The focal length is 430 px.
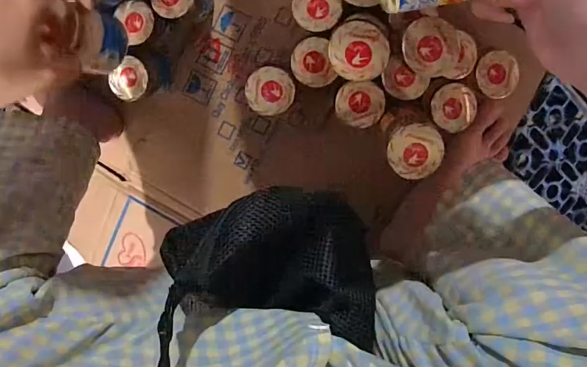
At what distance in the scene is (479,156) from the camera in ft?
1.499

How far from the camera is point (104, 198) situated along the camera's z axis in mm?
553

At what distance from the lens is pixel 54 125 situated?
396 millimetres

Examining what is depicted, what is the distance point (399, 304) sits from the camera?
1.030 ft

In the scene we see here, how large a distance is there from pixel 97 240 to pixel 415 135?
1.520ft

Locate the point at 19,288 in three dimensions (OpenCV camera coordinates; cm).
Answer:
(-17.7, 7.7, 23.7)

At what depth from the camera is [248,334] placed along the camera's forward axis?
31.5cm

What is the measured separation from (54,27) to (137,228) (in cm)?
34.4

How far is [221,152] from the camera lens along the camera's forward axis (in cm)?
50.7

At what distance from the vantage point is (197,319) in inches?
12.49

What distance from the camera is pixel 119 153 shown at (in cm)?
51.9

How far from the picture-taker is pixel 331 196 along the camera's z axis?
0.336 meters

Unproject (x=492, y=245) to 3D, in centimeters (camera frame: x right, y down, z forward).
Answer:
(16.2, 5.5, 32.4)

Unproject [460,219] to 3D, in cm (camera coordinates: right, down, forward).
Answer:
(14.8, 3.6, 36.3)

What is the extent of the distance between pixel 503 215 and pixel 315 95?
0.827ft
